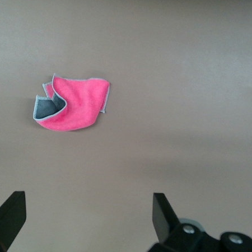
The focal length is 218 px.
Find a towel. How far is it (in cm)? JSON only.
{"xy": [72, 102], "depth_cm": 53.5}
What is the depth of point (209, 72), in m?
0.547
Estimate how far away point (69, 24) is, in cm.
52.7
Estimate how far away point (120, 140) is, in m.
0.572
